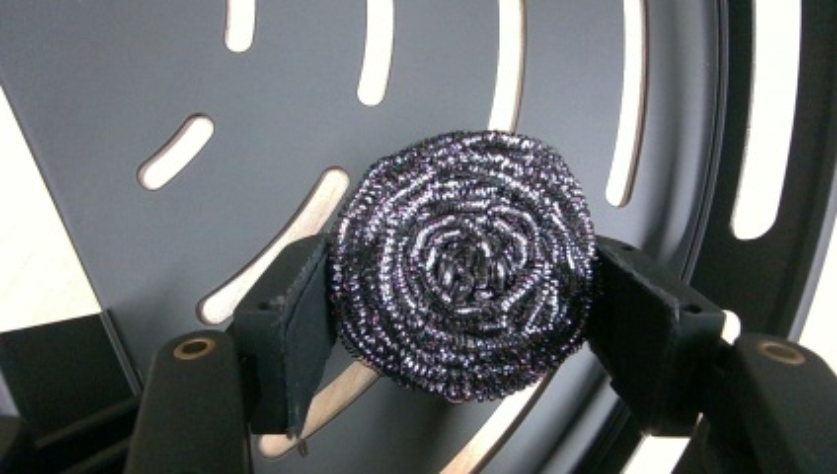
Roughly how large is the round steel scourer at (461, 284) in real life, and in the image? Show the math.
Real size ≈ 4.6 cm
Endpoints: (461, 133), (461, 399)
Size in the image = 399 - 133 = 266 px
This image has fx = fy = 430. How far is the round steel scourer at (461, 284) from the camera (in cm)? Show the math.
Distance from the camera = focal length · real size / size in the image = 430 · 4.6 / 266 = 7.4 cm
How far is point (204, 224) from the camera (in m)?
0.120
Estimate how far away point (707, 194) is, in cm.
13.3
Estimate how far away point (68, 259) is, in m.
0.117
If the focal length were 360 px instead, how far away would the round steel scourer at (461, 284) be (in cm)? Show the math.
Distance from the camera = focal length · real size / size in the image = 360 · 4.6 / 266 = 6.2 cm
